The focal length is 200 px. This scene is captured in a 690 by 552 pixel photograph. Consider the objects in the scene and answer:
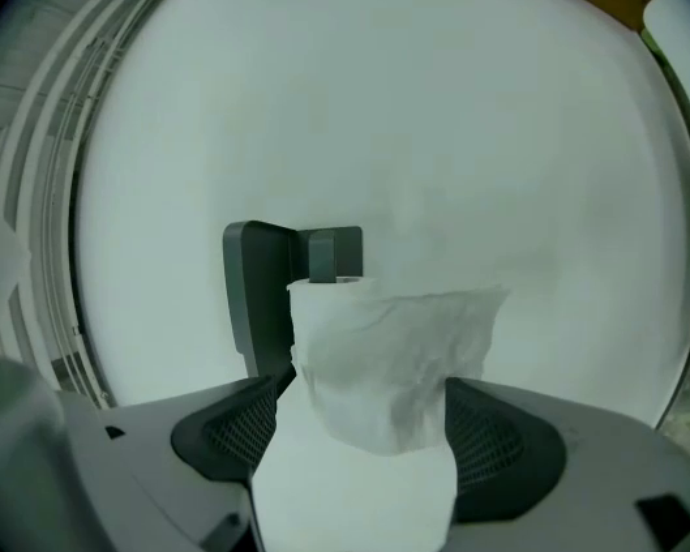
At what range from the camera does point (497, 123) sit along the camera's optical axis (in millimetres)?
167

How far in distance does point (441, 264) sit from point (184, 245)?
0.394 metres

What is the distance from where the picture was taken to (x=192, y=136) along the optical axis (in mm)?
262

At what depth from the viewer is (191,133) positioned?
262mm

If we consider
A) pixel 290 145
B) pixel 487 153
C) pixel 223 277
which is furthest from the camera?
pixel 223 277

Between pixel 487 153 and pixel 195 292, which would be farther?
pixel 195 292

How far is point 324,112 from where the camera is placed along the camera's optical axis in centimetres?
21.1

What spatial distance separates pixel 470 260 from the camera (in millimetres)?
197

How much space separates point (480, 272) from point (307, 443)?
1.257 feet

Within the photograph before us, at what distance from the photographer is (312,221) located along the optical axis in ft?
0.752

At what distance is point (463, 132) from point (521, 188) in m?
0.094

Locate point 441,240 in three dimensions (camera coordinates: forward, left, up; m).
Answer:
(0.202, -0.106, 0.039)

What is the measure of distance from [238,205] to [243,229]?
152 millimetres

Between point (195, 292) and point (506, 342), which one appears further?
point (195, 292)

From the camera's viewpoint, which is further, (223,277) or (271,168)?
(223,277)

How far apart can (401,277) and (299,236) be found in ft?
0.398

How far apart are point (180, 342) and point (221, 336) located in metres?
0.138

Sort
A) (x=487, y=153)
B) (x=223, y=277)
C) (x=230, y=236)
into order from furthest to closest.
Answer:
(x=223, y=277)
(x=487, y=153)
(x=230, y=236)

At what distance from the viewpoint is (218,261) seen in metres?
0.269

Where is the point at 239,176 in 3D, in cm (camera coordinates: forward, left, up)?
(24.6, 15.0, 14.1)

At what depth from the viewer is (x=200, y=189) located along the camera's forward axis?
26.5 cm

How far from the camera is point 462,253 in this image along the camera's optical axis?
198mm

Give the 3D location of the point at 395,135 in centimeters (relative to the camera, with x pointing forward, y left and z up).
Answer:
(19.7, -5.8, 16.4)
